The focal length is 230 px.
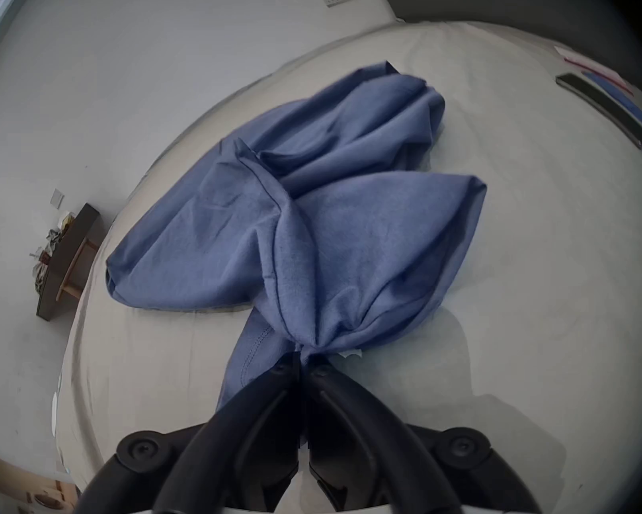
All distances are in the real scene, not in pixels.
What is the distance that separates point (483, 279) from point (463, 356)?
3.9 cm

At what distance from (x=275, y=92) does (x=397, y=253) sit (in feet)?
2.048

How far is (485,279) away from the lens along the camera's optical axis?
0.094 meters

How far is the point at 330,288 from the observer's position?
0.089 m

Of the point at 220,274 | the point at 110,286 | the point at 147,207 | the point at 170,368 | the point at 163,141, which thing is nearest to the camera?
the point at 220,274

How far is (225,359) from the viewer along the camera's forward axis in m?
0.132

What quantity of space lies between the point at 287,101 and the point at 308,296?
44.7 centimetres

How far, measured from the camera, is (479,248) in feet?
0.336

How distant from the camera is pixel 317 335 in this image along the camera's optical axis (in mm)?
82

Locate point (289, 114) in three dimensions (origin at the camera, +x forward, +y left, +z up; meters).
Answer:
(0.175, 0.026, 0.127)

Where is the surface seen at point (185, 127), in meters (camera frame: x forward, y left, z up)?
(0.965, 0.726, 0.723)

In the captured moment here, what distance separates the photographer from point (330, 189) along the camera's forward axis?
0.362ft

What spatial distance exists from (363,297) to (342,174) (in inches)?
2.85

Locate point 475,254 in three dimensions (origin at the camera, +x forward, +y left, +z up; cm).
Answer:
(10.2, -8.1, 0.2)

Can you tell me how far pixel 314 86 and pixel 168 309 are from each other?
17.87 inches

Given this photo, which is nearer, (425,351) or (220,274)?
(425,351)

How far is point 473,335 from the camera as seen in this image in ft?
0.276

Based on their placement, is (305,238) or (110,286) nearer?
(305,238)

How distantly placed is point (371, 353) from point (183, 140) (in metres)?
1.234

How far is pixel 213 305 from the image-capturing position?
0.456 ft

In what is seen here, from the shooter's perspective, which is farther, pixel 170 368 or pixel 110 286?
pixel 110 286

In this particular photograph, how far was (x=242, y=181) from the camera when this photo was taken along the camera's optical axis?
116mm

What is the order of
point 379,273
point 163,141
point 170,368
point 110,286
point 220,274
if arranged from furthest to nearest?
point 163,141
point 110,286
point 170,368
point 220,274
point 379,273
